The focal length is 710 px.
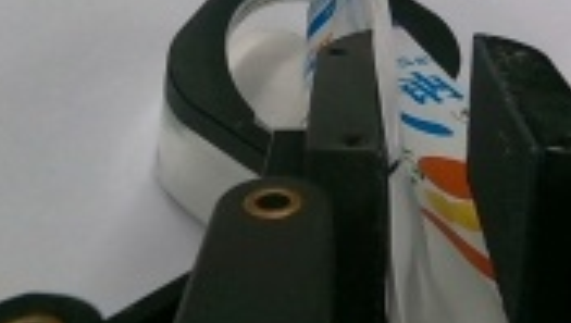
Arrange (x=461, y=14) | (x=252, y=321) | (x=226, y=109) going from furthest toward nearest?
(x=461, y=14)
(x=226, y=109)
(x=252, y=321)

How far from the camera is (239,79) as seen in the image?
0.197m

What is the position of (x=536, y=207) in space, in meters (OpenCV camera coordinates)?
(0.028, 0.005, 0.079)

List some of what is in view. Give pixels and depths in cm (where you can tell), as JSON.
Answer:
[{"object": "black-lidded jar", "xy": [226, 60], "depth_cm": 19.6}, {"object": "white bag", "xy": [406, 233]}, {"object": "printed pouch", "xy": [432, 184]}]

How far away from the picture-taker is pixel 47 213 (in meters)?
0.253

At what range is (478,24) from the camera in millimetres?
325

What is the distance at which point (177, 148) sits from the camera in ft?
0.720

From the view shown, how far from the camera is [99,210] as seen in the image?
0.257m

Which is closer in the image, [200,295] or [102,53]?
[200,295]

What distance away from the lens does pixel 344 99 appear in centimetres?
9.2

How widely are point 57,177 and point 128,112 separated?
0.035 meters

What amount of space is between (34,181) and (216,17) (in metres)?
0.098

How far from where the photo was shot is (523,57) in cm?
9.7

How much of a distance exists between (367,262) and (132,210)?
0.188 meters

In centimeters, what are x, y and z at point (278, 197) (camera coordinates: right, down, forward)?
(-0.1, 0.4, 7.6)

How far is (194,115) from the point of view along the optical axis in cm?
19.3

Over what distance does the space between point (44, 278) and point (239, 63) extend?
10.3 cm

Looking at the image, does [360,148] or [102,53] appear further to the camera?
[102,53]
